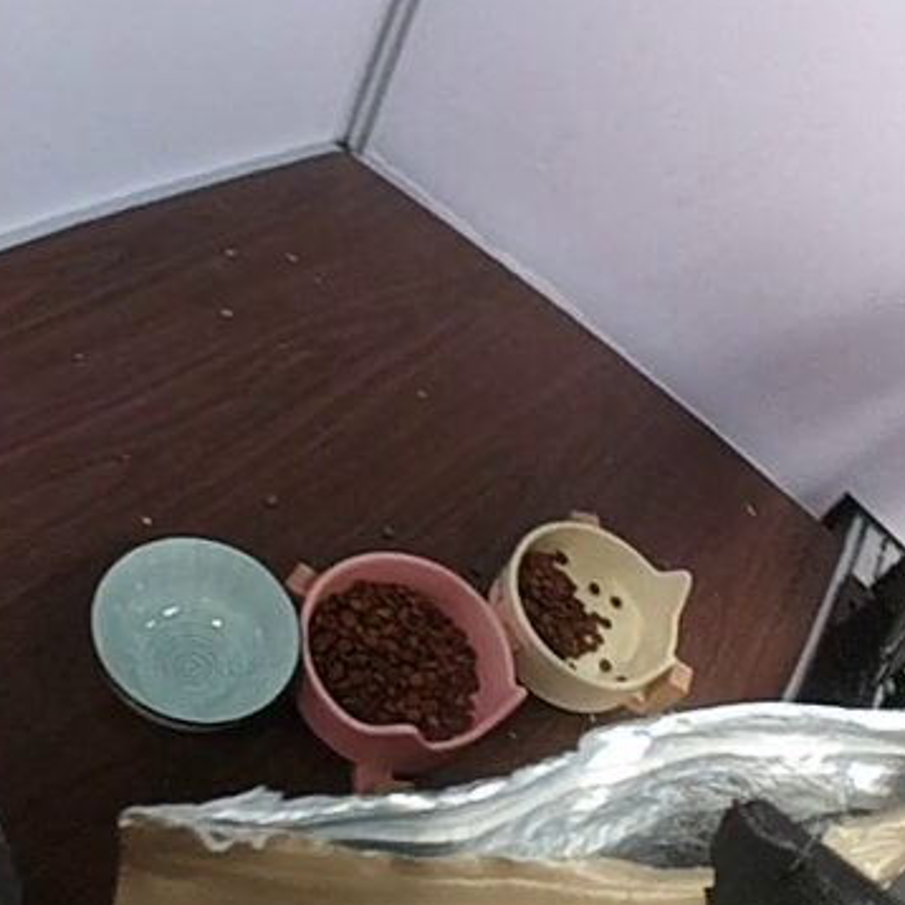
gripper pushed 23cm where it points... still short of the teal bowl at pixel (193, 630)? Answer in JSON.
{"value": true}
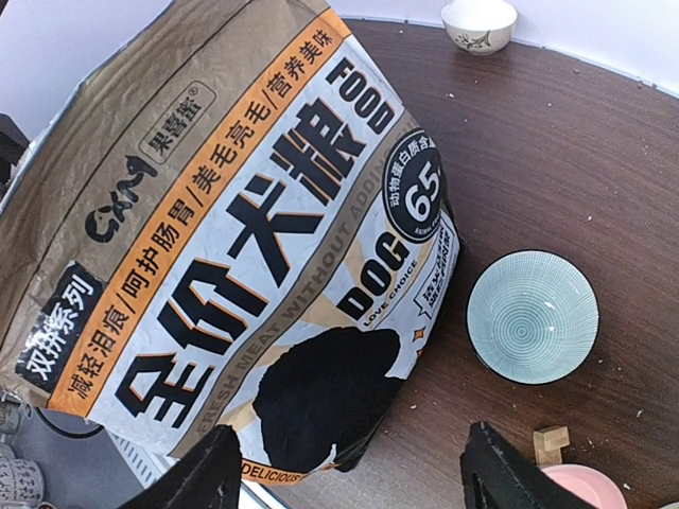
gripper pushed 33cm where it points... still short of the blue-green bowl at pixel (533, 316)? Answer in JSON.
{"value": false}
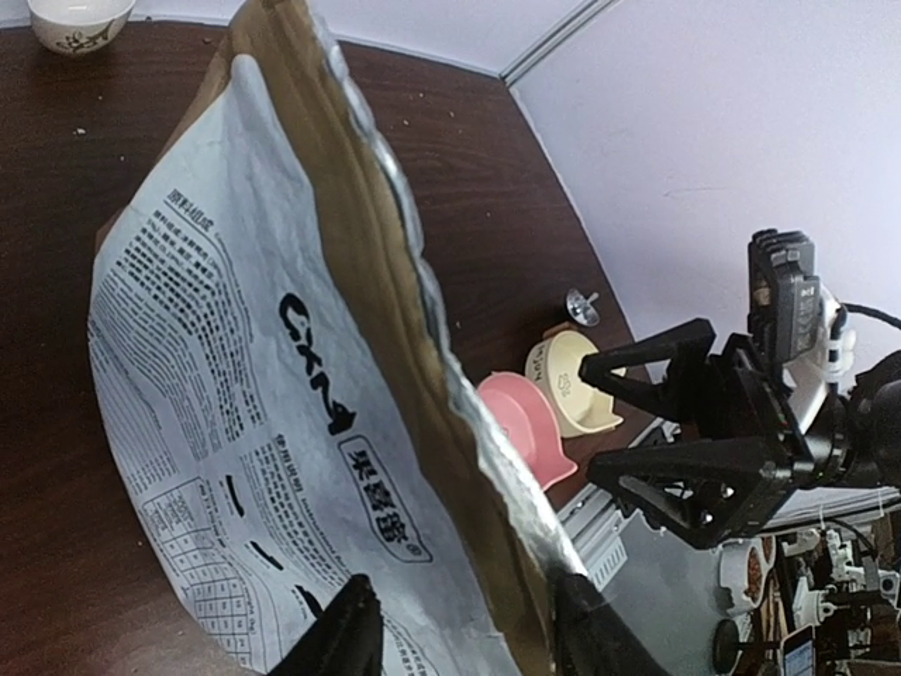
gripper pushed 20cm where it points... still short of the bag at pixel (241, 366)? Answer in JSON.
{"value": false}
